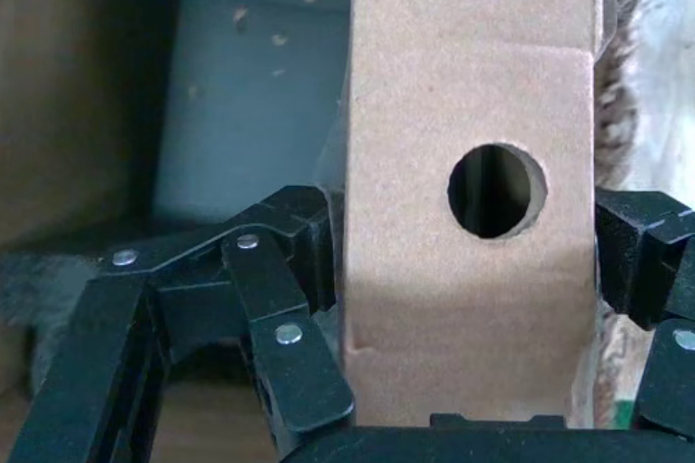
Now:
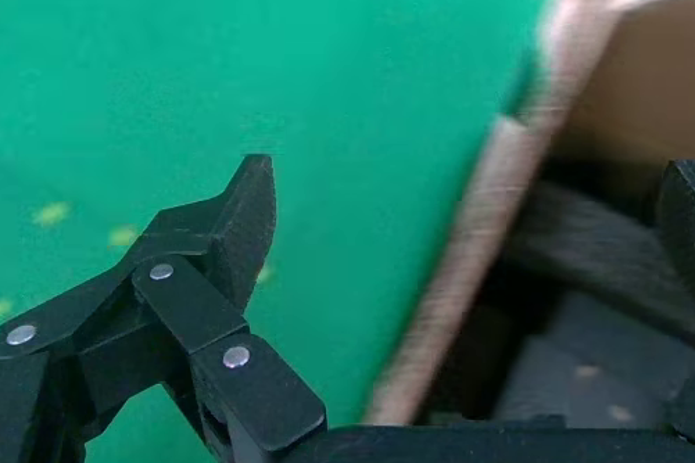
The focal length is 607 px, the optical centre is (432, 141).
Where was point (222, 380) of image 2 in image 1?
on the gripper
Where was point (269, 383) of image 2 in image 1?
on the gripper
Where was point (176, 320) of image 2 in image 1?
on the gripper
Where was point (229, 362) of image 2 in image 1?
on the gripper
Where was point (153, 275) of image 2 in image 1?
on the gripper
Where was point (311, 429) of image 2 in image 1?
on the gripper
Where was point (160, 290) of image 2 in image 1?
on the gripper
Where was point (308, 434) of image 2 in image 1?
on the gripper
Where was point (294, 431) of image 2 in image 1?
on the gripper
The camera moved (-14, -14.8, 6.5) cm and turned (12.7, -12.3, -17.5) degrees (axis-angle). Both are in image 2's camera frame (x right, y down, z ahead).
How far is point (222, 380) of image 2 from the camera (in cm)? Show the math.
In image 1: it moves with the camera, so can't triangulate
Depth ≈ 7.8 cm
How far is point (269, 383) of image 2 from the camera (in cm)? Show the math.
In image 1: it moves with the camera, so can't triangulate
Depth ≈ 7.8 cm
